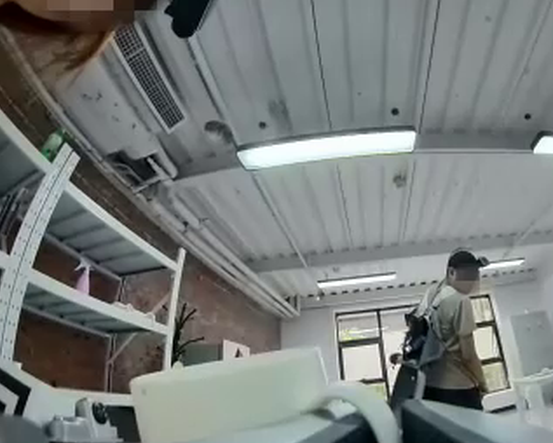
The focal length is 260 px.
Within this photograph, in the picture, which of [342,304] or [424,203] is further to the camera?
[342,304]

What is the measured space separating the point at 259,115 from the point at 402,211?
6.120 ft

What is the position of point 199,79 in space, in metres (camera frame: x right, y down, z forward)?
(-0.592, -0.996, 1.951)

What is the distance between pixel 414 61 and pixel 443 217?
2.04 metres

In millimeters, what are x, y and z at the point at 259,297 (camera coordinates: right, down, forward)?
(-327, 1226, 4433)

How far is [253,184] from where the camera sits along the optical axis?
9.196 ft

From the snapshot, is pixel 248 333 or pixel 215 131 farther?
pixel 248 333

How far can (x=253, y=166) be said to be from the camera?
6.639ft

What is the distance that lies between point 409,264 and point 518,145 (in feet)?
8.93

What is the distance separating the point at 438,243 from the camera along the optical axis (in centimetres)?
327.8

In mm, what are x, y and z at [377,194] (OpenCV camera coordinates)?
(1037, -314, 2686)

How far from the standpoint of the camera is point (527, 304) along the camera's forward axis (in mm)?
3248

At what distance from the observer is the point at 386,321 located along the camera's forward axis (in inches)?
175.54

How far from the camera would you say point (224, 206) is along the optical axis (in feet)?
10.33

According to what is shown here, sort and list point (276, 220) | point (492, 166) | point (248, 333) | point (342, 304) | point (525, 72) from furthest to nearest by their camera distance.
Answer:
1. point (342, 304)
2. point (248, 333)
3. point (276, 220)
4. point (492, 166)
5. point (525, 72)

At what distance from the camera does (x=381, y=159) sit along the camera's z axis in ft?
7.55

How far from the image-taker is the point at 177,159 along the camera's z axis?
2.61 metres

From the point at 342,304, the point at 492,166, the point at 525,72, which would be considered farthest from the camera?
the point at 342,304

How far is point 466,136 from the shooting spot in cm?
179.9

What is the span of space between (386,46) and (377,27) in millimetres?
142

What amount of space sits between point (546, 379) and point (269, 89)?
3.75 metres

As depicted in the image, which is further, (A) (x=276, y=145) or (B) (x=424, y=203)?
(B) (x=424, y=203)

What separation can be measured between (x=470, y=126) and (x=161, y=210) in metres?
2.73
